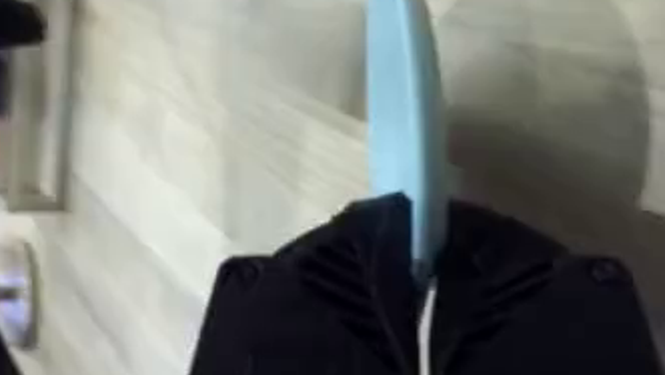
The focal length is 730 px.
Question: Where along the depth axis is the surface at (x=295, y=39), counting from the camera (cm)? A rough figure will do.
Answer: approx. 35 centimeters

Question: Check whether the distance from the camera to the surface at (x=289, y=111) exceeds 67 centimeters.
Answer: nope

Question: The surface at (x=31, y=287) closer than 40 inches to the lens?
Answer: yep

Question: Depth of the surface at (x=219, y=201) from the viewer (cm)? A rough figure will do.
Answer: approx. 41 centimeters

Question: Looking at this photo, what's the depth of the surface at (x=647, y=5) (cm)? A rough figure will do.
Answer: approx. 20 centimeters

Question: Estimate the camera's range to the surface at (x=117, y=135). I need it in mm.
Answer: approx. 535 millimeters

